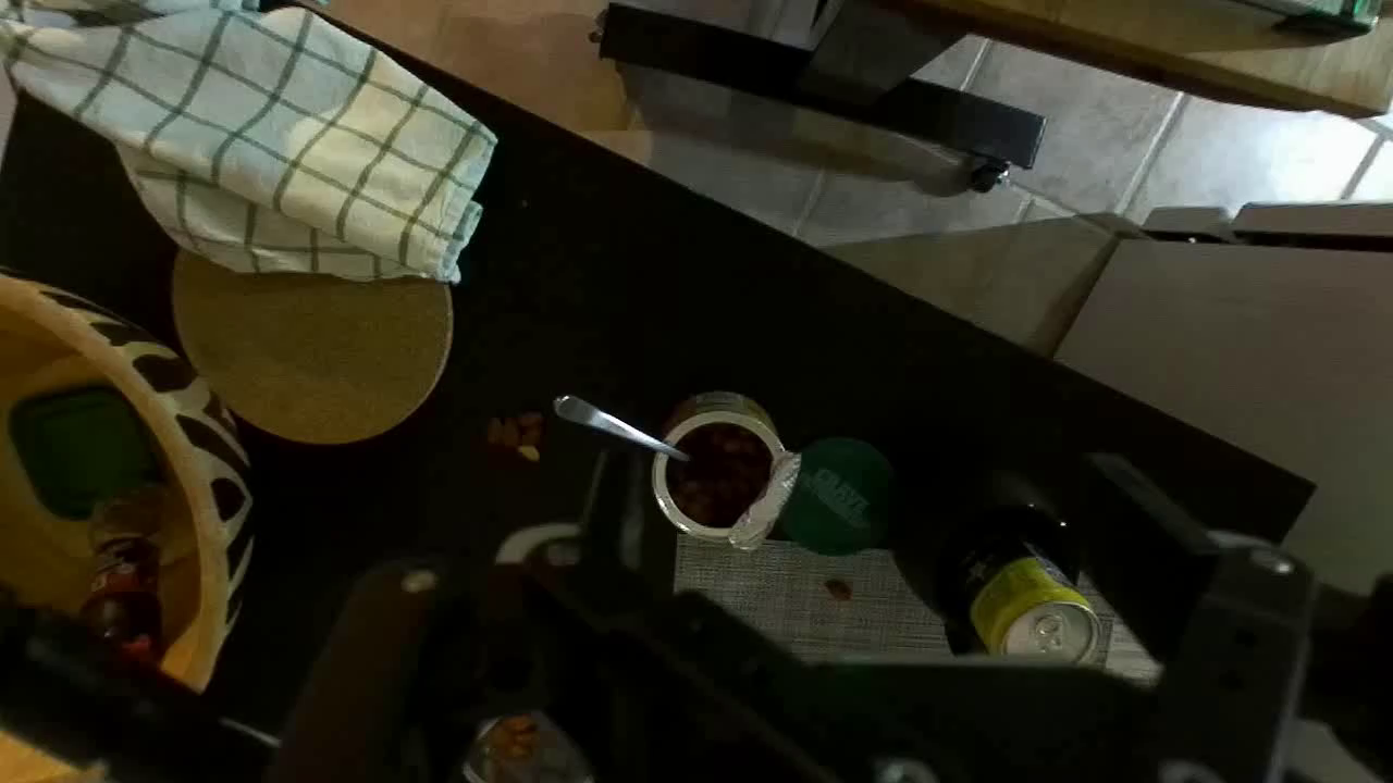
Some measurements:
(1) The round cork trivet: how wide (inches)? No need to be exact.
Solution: Somewhere near 5 in.
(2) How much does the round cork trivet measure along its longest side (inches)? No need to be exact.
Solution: close to 7 in
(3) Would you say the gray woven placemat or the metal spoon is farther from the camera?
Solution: That's the gray woven placemat.
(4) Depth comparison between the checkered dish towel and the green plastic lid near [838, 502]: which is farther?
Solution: It would be the green plastic lid.
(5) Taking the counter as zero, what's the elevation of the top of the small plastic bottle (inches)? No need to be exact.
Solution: It reaches 5 in.
